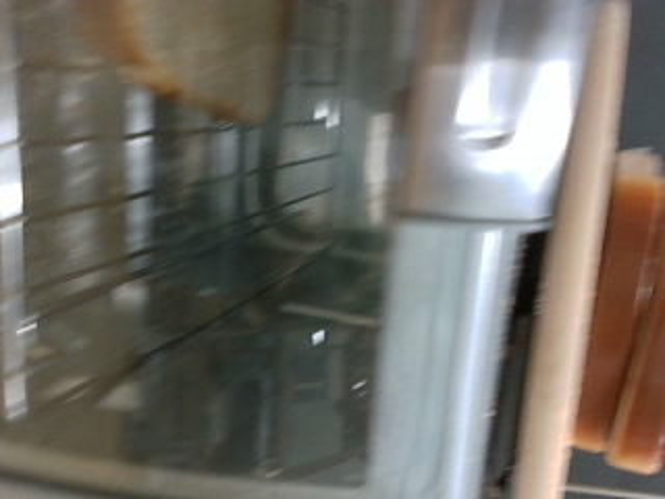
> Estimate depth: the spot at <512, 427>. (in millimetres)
174 mm
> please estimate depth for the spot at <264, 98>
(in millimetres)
230 mm
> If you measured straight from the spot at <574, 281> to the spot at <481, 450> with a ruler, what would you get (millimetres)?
49 mm
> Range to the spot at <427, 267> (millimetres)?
141 mm
